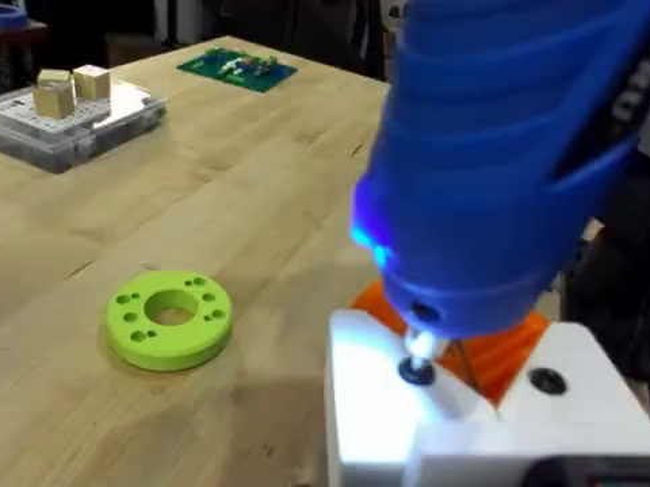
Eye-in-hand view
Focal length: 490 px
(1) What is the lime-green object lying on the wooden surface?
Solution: It is a round, ring-shaped piece with a large central hole and several smaller holes around it.
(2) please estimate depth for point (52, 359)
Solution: Roughly 12.5 inches
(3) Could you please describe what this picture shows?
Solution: The picture shows a wooden tabletop holding a green ring with holes, a clear case with wooden blocks on top, and a green and blue item in the distance, while a large blurred blue object stands in the foreground above white and orange parts.
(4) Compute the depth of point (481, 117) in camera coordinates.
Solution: Roughly 3.7 inches
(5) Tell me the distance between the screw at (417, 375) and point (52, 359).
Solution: Roughly 11.7 inches
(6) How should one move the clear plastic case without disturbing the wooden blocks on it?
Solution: Keep it level and move it slowly.
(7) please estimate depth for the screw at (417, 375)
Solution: Roughly 4.1 inches
